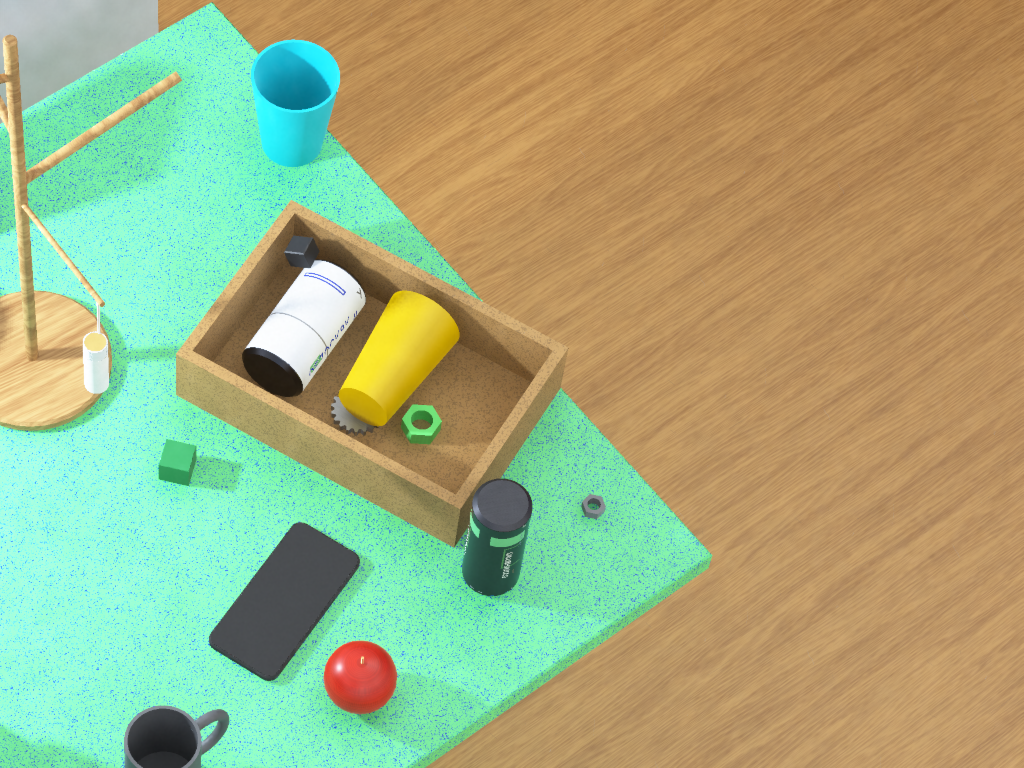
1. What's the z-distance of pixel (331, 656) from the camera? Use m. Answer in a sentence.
The depth of pixel (331, 656) is 2.95 m.
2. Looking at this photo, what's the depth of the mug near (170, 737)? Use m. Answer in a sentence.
Looking through the camera, the mug near (170, 737) is about 2.90 m away.
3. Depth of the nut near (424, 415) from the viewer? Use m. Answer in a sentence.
The distance between the lens and the nut near (424, 415) is 3.11 m.
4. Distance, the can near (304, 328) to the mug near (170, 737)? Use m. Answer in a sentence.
The distance separating the can near (304, 328) and the mug near (170, 737) is roughly 0.41 m.
